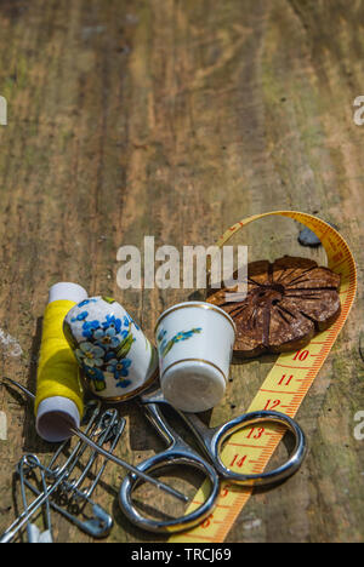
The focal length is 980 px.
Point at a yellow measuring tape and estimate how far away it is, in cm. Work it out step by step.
Pixel: (276, 388)
Edges: (215, 540), (336, 233)
Size in the image = √((336 − 215)² + (540 − 233)²) = 330 px
Physical size ≈ 9.7 cm
Depth = focal length × physical size ÷ size in the image = 980 × 9.7 ÷ 330 = 28.8 cm
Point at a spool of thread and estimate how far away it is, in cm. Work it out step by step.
Pixel: (58, 368)
Edges: (55, 441), (61, 282)
Size in the image = √((61 − 55)² + (441 − 282)²) = 159 px
Physical size ≈ 4.7 cm
Depth = focal length × physical size ÷ size in the image = 980 × 4.7 ÷ 159 = 29.0 cm
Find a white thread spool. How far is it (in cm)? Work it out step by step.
Pixel: (60, 405)
Edges: (55, 441), (68, 282)
Size in the image = √((68 − 55)² + (441 − 282)²) = 160 px
Physical size ≈ 4.6 cm
Depth = focal length × physical size ÷ size in the image = 980 × 4.6 ÷ 160 = 28.2 cm
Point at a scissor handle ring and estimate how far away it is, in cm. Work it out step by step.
Pixel: (157, 467)
Edges: (123, 510), (217, 475)
Size in the image = √((217 − 123)² + (510 − 475)²) = 100 px
Physical size ≈ 2.7 cm
Depth = focal length × physical size ÷ size in the image = 980 × 2.7 ÷ 100 = 26.5 cm
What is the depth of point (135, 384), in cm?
29.1
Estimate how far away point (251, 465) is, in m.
0.271
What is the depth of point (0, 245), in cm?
35.0
